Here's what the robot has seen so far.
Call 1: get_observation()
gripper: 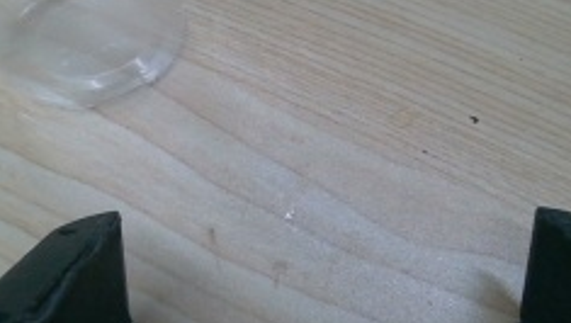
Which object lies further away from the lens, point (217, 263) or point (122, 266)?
point (217, 263)
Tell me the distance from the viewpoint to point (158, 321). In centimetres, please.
9.9 centimetres
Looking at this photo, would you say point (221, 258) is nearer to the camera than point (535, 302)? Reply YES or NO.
NO
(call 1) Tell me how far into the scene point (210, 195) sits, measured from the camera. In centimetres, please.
11.5 centimetres
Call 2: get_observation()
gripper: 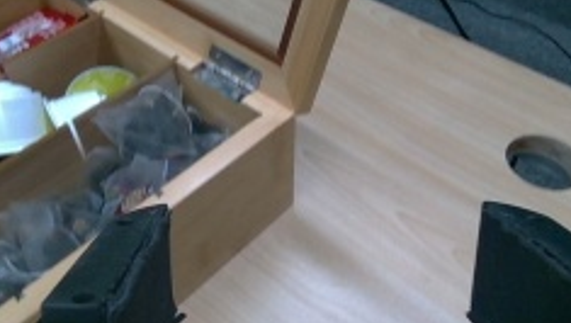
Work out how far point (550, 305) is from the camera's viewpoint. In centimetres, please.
7.5 centimetres
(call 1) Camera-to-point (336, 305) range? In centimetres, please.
10.2 centimetres
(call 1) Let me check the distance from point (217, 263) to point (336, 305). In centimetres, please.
2.5 centimetres
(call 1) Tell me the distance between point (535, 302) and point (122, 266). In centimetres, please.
6.8 centimetres
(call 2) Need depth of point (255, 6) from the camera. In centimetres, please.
29.8 centimetres
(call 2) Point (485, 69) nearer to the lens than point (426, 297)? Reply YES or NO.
NO
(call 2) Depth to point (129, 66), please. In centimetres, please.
33.1 centimetres
